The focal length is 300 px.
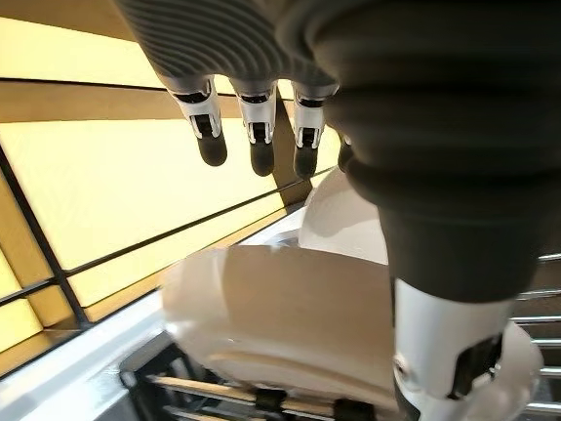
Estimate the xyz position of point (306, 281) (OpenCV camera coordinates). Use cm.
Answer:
(1.2, 3.2, 13.5)

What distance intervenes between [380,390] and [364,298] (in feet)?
0.137

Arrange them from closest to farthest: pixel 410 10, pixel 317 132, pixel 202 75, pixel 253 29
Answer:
pixel 410 10 → pixel 253 29 → pixel 202 75 → pixel 317 132

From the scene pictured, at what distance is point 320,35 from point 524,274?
6.0 cm

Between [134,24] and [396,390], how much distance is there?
0.120m

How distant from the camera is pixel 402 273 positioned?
0.222 feet

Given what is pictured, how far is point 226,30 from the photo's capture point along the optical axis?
0.071 meters

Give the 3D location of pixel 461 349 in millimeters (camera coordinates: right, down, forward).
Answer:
(42, 32, 68)

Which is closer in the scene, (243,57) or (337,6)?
(337,6)

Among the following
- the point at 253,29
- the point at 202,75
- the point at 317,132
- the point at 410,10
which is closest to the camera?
the point at 410,10

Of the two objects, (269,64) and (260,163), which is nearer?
(269,64)

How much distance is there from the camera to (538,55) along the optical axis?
43 millimetres

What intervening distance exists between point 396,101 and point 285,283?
102mm

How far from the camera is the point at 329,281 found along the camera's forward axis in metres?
0.132

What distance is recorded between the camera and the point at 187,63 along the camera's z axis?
0.088m

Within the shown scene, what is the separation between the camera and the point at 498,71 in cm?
4.6

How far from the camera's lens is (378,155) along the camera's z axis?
0.059m

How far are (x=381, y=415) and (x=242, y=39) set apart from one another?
0.539ft

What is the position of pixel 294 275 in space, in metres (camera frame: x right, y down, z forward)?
(0.006, 0.030, 0.138)

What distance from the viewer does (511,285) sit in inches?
2.36

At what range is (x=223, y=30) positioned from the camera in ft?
0.232

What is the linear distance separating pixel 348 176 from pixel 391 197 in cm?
1.2
